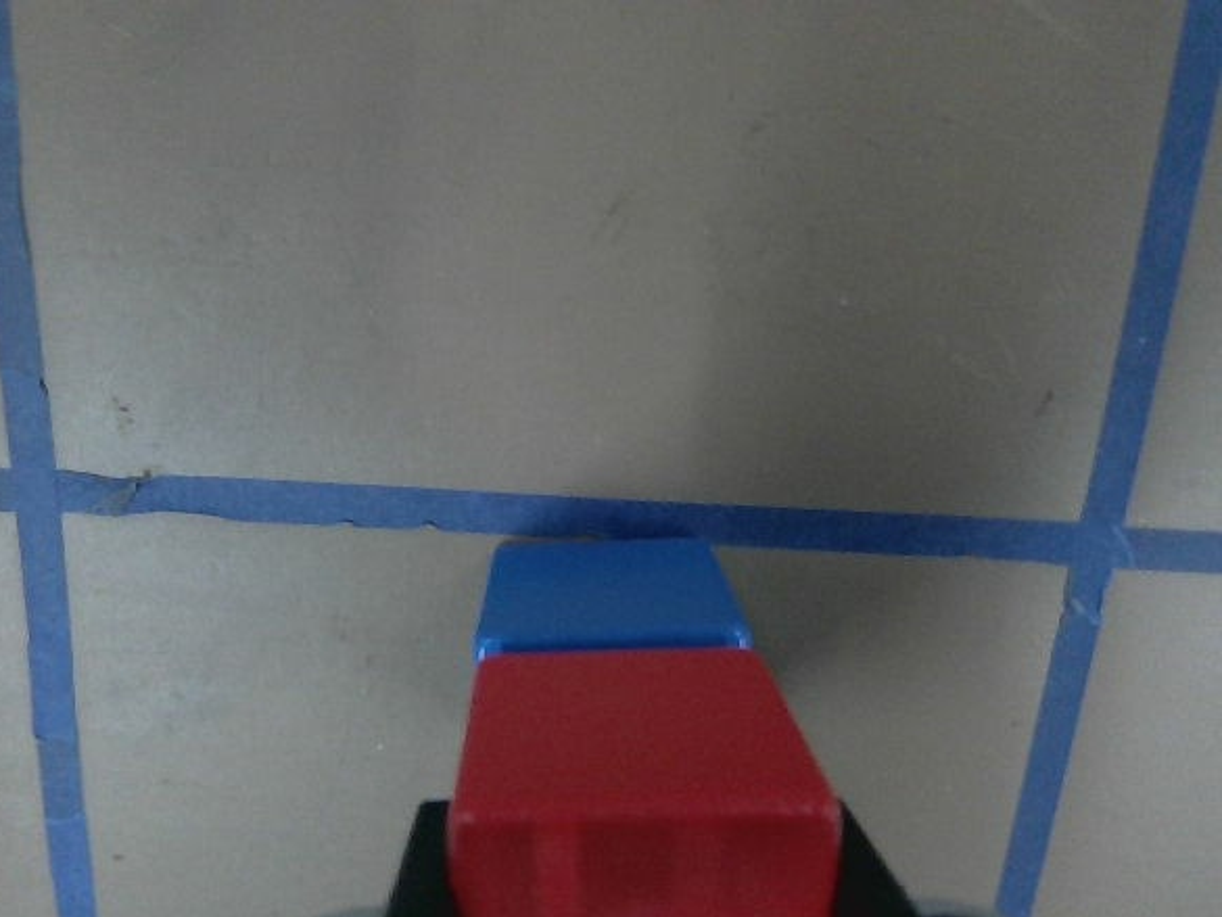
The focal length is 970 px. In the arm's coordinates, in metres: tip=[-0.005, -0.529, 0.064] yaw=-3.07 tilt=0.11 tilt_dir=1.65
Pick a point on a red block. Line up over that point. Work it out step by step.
Red block: at (644, 830)
Where the gripper would land: (629, 851)
Gap right in the image ≈ 0.001 m
Gap up in the image ≈ 0.023 m
Image right, in the arm's axes = (cos(yaw), sin(yaw)) = (cos(-3.07), sin(-3.07)) = (-0.997, -0.072)
Image up, in the arm's axes = (-sin(yaw), cos(yaw)) = (0.072, -0.997)
Move = gap right * image right + gap up * image up = 0.001 * (-0.997, -0.072) + 0.023 * (0.072, -0.997) = (0.001, -0.023) m
Target = tip + move = (-0.005, -0.529) + (0.001, -0.023) = (-0.004, -0.552) m
Length of the move = sqrt(0.001^2 + (-0.023)^2) = 0.023 m
Lined up before the move (within 0.02 m)? 0.023 >= 0.02, so no
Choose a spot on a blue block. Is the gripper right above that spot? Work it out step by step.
Blue block: at (633, 594)
Where the gripper would land: (629, 851)
Gap right in the image ≈ 0.004 m
Gap up in the image ≈ 0.033 m
Image right, in the arm's axes = (cos(yaw), sin(yaw)) = (cos(-3.07), sin(-3.07)) = (-0.997, -0.072)
Image up, in the arm's axes = (-sin(yaw), cos(yaw)) = (0.072, -0.997)
Move = gap right * image right + gap up * image up = 0.004 * (-0.997, -0.072) + 0.033 * (0.072, -0.997) = (-0.002, -0.033) m
Target = tip + move = (-0.005, -0.529) + (-0.002, -0.033) = (-0.007, -0.562) m
Length of the move = sqrt((-0.002)^2 + (-0.033)^2) = 0.033 m
Lined up (within 0.02 m)? 0.033 >= 0.02, so no
